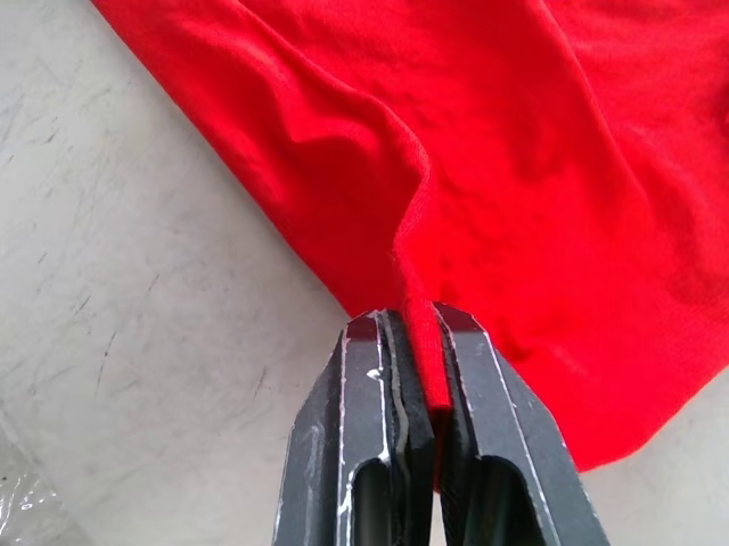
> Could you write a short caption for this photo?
A dark gripper pinches a piece of bright red fabric above a scuffed, pale surface.
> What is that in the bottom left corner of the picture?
It looks like a piece of clear, shiny plastic.
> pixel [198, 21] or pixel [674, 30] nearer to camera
pixel [198, 21]
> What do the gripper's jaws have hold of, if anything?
A fold of red cloth
